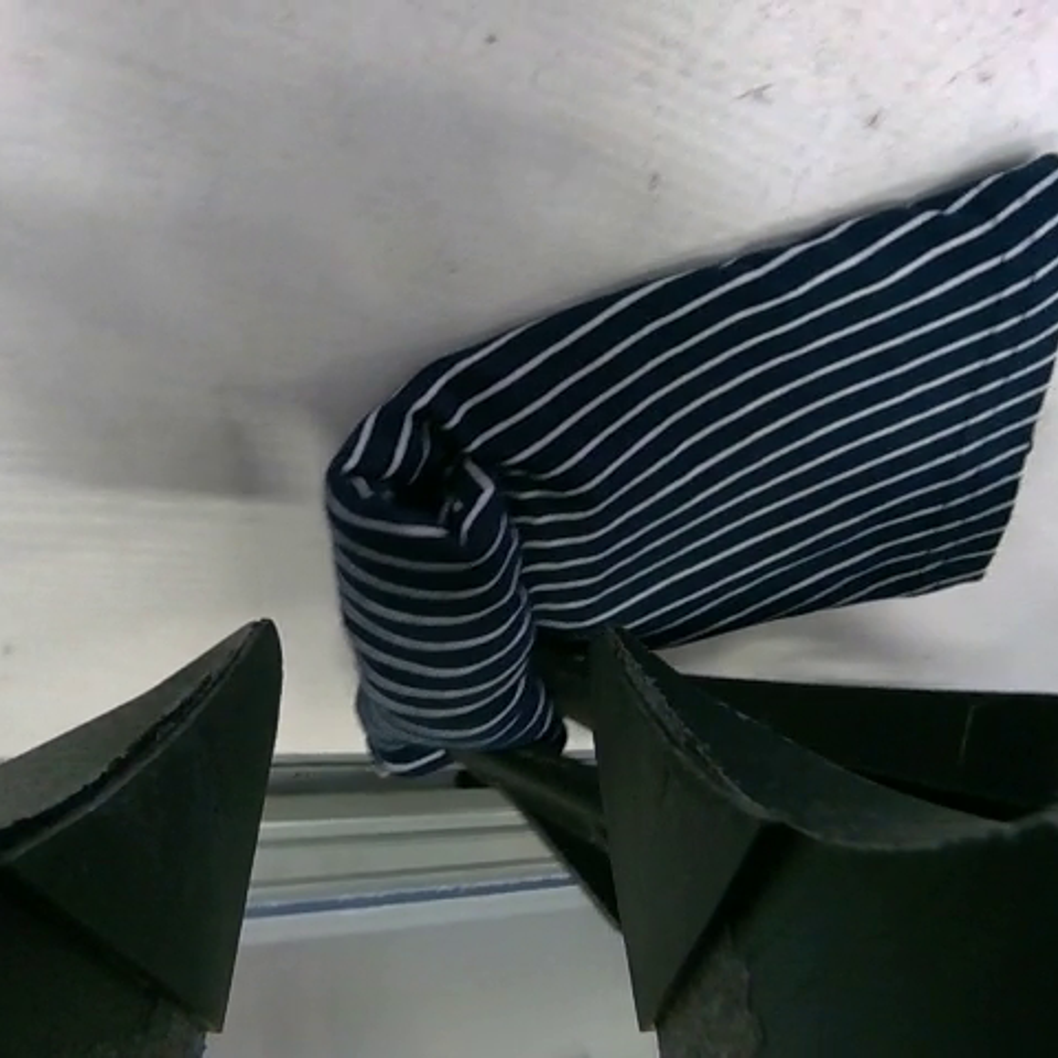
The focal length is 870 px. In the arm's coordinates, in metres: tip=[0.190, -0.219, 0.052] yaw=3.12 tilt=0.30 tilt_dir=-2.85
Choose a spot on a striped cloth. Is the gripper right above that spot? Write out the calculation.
Striped cloth: at (783, 430)
Going straight down, the gripper lands at: (419, 580)
Error right in the picture ≈ 0.083 m
Error up in the picture ≈ 0.005 m
Picture right, in the arm's axes = (cos(yaw), sin(yaw)) = (cos(3.12), sin(3.12)) = (-1.000, 0.022)
Picture up, in the arm's axes = (-sin(yaw), cos(yaw)) = (-0.022, -1.000)
Move = error right · picture right + error up · picture up = 0.083 · (-1.000, 0.022) + 0.005 · (-0.022, -1.000) = (-0.083, -0.003) m
Goal = tip + move = (0.190, -0.219) + (-0.083, -0.003) = (0.107, -0.222) m
Length of the move = √((-0.083)² + (-0.003)²) = 0.083 m
Lined up (within 0.02 m)? 0.083 ≥ 0.02, so no
